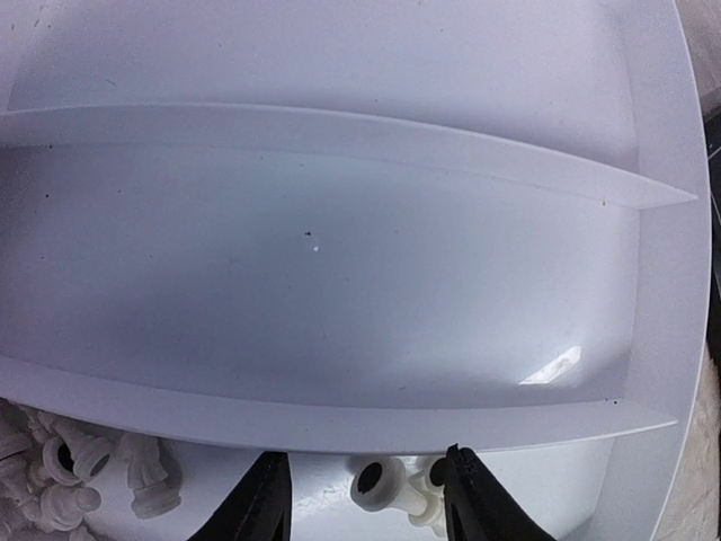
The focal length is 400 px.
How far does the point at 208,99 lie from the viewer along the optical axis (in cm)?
11.4

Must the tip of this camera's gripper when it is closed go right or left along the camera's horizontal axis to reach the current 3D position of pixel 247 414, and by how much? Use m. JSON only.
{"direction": "left", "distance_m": 0.034}

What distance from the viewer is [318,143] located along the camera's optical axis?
114 mm

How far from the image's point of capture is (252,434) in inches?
3.71

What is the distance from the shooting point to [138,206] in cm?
11.1

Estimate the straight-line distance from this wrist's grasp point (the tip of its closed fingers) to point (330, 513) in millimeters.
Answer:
45

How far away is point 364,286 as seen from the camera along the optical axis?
0.12m

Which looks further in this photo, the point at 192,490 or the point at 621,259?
the point at 621,259

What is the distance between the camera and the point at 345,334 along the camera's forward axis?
12.1cm

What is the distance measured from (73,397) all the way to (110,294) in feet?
0.12

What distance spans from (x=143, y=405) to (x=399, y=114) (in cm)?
11.9

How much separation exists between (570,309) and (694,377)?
0.06 m

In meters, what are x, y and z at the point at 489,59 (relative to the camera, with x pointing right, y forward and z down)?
(0.047, 0.127, -0.078)

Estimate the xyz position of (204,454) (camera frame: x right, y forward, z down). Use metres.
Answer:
(-0.052, 0.115, 0.061)

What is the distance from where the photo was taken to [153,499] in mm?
99

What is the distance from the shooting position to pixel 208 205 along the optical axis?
0.11 meters

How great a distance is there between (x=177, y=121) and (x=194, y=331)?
6.2 centimetres

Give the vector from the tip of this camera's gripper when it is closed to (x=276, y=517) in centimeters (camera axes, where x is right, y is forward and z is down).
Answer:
(-2.3, -0.9, 1.1)

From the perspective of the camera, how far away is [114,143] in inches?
4.32

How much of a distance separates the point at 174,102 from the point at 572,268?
0.15m

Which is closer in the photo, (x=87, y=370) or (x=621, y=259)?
(x=87, y=370)

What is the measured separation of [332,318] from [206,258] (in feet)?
0.14

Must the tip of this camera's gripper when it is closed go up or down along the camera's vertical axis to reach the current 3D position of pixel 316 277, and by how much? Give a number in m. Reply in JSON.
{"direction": "up", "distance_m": 0.049}

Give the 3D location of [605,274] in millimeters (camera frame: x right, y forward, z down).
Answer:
(94, 134, 1)
